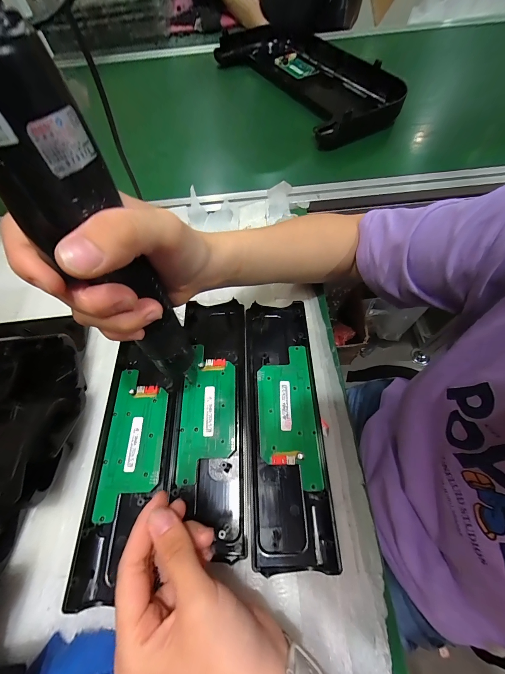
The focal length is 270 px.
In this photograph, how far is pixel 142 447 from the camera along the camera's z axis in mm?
262

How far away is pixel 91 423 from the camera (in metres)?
0.281

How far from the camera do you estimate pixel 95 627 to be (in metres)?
0.210

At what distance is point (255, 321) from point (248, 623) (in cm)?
25.1

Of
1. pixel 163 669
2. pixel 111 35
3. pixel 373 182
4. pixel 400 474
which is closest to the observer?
pixel 163 669

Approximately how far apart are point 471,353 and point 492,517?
127mm

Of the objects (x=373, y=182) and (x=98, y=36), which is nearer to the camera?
(x=373, y=182)

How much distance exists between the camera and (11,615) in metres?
0.215

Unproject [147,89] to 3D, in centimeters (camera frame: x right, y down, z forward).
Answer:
(-32.6, -76.8, 84.5)

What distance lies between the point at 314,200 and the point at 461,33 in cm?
73.1

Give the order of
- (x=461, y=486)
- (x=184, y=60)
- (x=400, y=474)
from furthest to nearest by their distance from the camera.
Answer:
1. (x=184, y=60)
2. (x=400, y=474)
3. (x=461, y=486)

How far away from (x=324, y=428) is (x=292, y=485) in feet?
0.203

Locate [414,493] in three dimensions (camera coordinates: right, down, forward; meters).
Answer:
(0.178, 0.172, 0.300)

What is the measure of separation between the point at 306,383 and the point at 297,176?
0.459 meters

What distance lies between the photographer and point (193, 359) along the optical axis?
0.298 m

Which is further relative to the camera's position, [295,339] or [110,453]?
[295,339]

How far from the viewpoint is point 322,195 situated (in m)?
0.434

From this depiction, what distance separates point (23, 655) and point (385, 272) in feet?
1.450

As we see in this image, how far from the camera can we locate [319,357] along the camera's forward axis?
30.8cm

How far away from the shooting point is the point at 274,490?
0.801 ft

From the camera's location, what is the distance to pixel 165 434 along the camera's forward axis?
10.54 inches

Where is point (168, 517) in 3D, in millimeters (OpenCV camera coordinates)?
(-56, 119, 180)

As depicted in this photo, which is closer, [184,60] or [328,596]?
[328,596]
